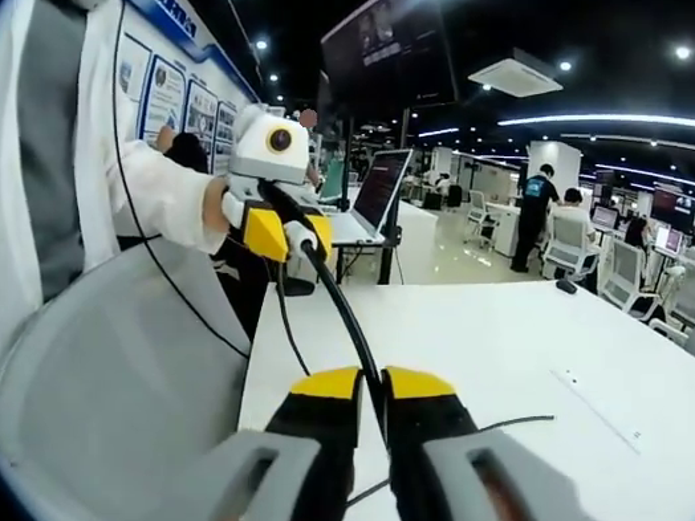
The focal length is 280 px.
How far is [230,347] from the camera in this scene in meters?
0.43

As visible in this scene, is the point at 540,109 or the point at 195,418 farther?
the point at 540,109

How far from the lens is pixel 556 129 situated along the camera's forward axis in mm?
4202

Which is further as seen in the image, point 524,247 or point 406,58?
point 524,247

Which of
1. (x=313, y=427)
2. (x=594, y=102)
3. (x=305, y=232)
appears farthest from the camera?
(x=594, y=102)

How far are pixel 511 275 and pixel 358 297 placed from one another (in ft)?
10.48

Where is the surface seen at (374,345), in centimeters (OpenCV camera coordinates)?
(5.1, 16.7, 53.2)

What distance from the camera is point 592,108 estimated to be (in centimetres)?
259.0

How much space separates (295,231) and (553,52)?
364.5 cm

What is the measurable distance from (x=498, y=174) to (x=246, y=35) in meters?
5.46

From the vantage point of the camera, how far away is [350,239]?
718 mm

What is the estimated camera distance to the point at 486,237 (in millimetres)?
4336

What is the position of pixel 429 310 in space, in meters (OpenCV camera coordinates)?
(0.204, 0.129, 0.678)

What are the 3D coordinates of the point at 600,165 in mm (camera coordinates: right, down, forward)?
(5576, -2069, 4040)

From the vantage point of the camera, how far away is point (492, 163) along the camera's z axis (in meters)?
5.30

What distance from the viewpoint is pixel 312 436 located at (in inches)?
2.54

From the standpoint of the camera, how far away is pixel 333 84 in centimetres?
90.2

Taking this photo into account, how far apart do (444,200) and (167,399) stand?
596.5 centimetres

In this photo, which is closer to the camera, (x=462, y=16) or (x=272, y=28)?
(x=462, y=16)

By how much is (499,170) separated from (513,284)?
17.962 ft

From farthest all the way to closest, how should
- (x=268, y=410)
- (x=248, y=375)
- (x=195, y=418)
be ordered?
(x=248, y=375)
(x=268, y=410)
(x=195, y=418)

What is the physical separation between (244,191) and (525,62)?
332.5 centimetres

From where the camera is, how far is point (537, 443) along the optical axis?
0.895 feet
